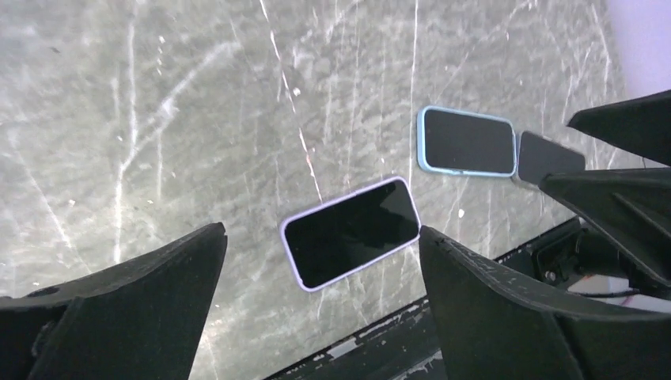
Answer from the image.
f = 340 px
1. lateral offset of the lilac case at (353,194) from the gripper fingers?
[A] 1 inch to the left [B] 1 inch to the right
B
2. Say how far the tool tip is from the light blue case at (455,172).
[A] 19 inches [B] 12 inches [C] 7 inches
B
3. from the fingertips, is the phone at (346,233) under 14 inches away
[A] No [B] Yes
B
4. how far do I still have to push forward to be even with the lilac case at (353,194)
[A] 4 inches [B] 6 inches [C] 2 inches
B
